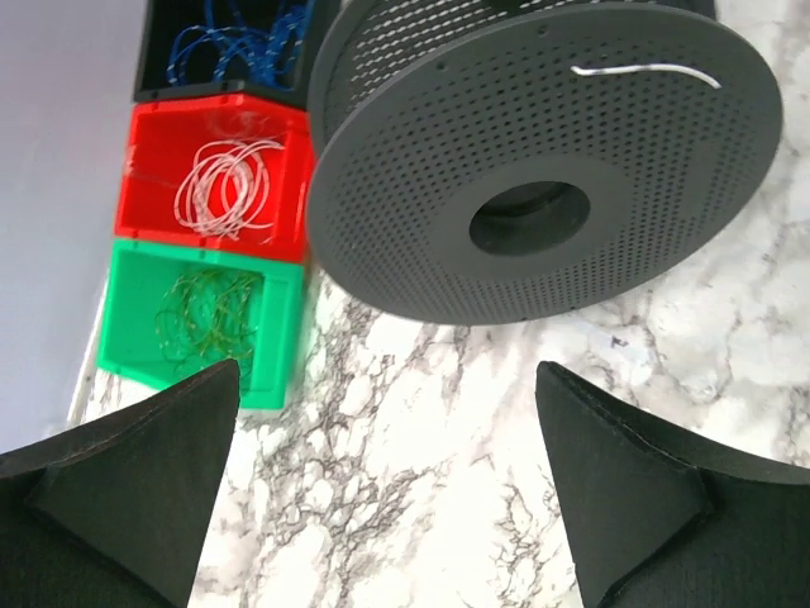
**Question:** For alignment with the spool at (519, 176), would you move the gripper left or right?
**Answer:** right

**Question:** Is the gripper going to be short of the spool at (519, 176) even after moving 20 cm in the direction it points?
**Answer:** no

